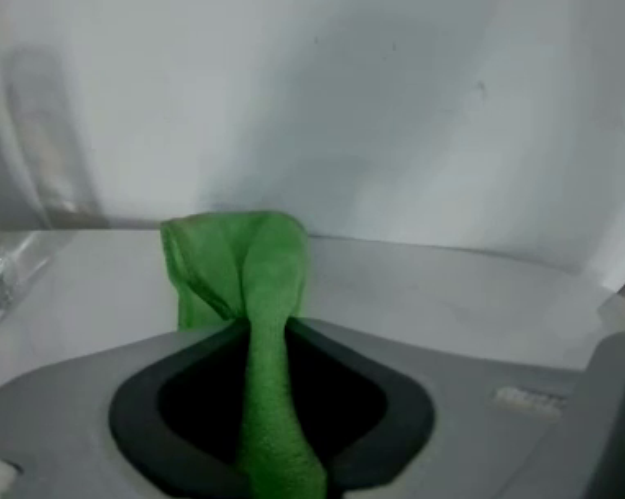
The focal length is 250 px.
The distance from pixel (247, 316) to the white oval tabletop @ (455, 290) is 14.5 cm.
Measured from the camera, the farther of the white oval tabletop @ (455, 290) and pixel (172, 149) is the white oval tabletop @ (455, 290).
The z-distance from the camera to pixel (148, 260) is 12.8 cm.
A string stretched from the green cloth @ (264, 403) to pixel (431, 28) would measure 19.1 cm.
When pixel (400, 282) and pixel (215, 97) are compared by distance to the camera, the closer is pixel (215, 97).
